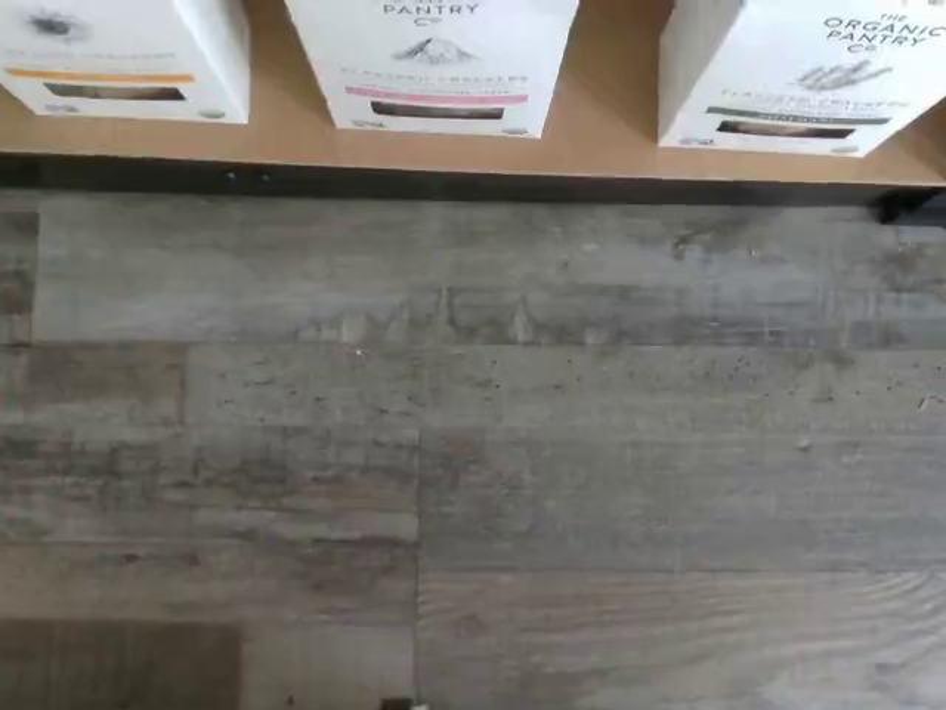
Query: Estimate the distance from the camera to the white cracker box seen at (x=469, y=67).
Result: About 42.1 cm.
